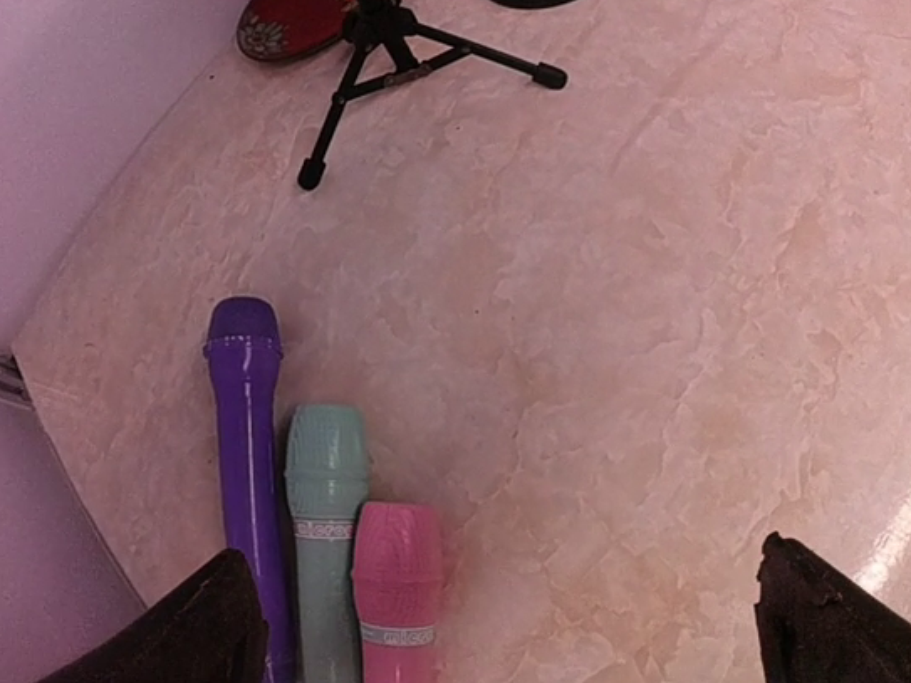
- From the camera's perspective, if the gripper moves sideways to knock the pink microphone aside, is the gripper side closest to the pink microphone its left or right?
- Left.
- Would a leftward sideways sweep of the gripper, in the camera's view, be the direction that could clip the pink microphone?
- Yes.
